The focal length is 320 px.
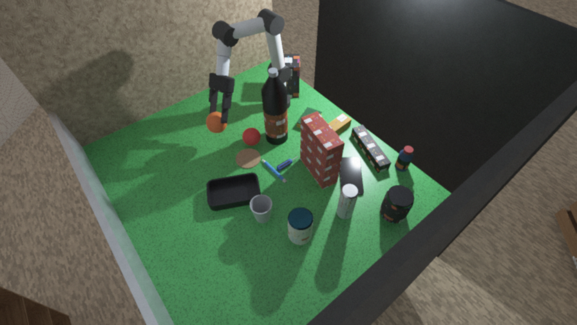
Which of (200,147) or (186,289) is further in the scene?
(200,147)

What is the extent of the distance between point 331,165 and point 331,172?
1.64 inches

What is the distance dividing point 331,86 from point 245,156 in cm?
87.0

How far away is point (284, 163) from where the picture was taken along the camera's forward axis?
1150 mm

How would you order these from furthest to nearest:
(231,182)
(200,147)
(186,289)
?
(200,147) > (231,182) > (186,289)

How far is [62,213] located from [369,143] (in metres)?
2.019

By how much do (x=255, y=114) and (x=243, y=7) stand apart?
437 mm

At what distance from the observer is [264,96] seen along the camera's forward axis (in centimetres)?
105.8

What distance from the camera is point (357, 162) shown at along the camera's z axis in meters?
1.166

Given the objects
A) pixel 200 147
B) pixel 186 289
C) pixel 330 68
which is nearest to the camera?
pixel 186 289

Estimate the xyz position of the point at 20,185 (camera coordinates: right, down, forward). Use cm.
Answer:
(-185.8, 15.8, 220.5)

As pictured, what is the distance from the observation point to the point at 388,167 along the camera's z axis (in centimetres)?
114.1

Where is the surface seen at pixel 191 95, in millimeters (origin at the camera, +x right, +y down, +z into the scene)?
(-431, -296, 1414)

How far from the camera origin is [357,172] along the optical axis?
3.731ft

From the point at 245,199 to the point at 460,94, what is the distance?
90.3 centimetres

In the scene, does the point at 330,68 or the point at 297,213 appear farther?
the point at 330,68

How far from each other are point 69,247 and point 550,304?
2.737 metres

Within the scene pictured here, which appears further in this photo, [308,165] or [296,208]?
[308,165]

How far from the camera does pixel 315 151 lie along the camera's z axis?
1028mm

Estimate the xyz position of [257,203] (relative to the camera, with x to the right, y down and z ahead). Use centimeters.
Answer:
(-10.0, 13.1, 101.9)

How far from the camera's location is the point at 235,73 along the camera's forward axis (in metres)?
1.493

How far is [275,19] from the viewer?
40.20 inches

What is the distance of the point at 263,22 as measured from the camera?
3.406ft
